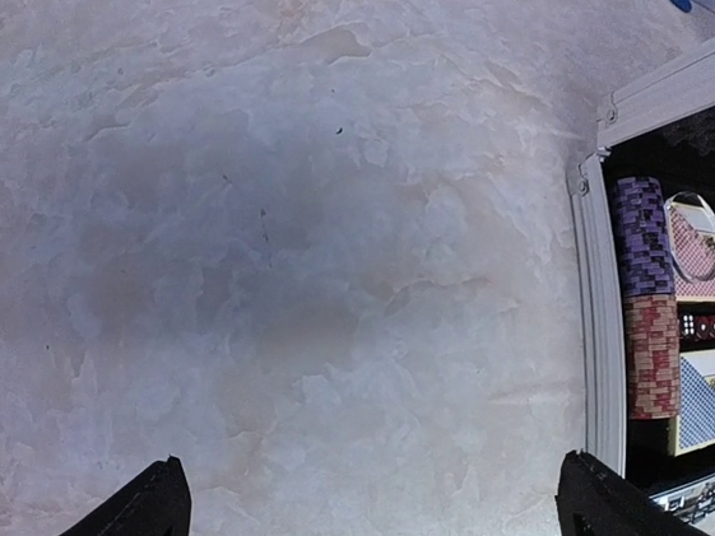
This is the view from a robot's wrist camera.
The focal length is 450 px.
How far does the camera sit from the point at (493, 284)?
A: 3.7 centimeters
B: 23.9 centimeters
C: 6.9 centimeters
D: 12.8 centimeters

B: 23.9 centimeters

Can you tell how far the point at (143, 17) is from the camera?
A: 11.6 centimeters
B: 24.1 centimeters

B: 24.1 centimeters

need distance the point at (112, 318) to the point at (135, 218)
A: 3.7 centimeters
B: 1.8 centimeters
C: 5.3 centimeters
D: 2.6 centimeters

C: 5.3 centimeters

